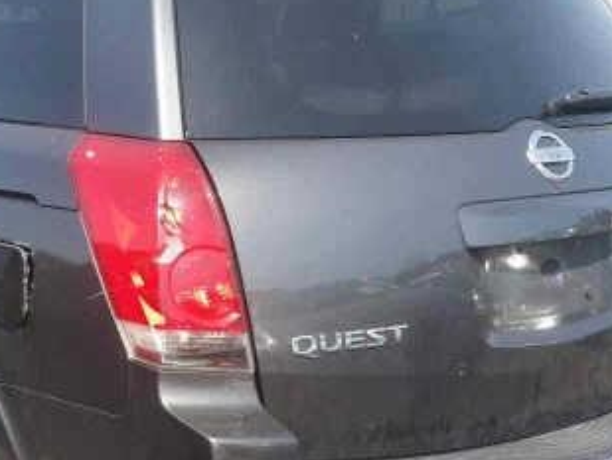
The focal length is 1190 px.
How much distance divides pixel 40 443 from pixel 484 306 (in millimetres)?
965

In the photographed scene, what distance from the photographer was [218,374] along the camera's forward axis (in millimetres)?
2248

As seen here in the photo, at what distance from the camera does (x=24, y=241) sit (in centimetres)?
244

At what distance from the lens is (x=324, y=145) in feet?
7.86

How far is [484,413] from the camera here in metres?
2.50

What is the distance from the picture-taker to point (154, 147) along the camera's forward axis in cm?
232

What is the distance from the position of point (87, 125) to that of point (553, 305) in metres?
1.06

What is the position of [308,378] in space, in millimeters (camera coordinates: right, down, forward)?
(5, 285, 2291)

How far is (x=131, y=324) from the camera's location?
2262mm

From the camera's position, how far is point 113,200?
7.59 ft

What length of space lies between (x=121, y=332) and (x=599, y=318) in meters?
1.09

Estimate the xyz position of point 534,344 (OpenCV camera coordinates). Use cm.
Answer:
(48, 24, 256)

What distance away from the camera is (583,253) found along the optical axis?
2.66m

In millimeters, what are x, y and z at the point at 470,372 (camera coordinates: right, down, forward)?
(336, 292, 2470)

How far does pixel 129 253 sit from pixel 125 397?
0.28m

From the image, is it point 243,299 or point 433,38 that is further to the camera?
point 433,38

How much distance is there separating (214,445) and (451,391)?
0.55 meters

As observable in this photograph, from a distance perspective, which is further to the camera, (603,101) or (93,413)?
(603,101)

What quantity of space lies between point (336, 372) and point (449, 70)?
2.49 ft

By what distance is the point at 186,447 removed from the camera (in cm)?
218
